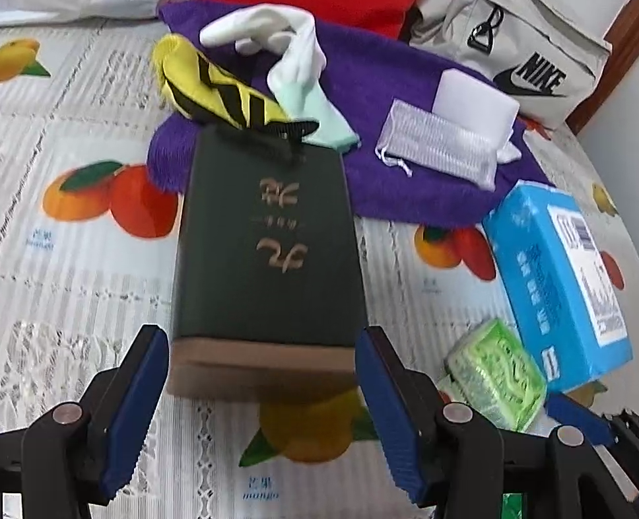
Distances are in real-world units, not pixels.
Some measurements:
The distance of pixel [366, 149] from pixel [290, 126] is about 13.5 cm.
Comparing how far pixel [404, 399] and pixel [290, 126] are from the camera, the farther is pixel [290, 126].
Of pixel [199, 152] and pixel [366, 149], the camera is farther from pixel [366, 149].
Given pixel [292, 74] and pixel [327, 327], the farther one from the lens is pixel [292, 74].
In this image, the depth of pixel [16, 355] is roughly 15.0 cm.
